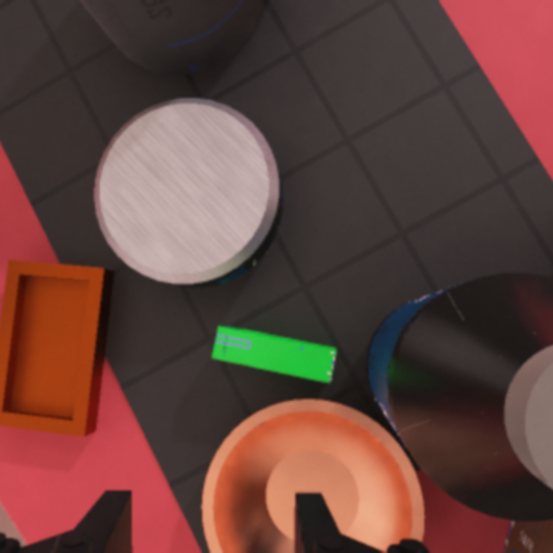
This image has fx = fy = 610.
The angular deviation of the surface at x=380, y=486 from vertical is 54°.
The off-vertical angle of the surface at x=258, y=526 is 58°.
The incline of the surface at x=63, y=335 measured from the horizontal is 0°.
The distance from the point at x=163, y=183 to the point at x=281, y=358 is 93 mm.
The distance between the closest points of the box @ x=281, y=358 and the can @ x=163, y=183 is 21 mm.
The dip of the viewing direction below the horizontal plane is 83°.
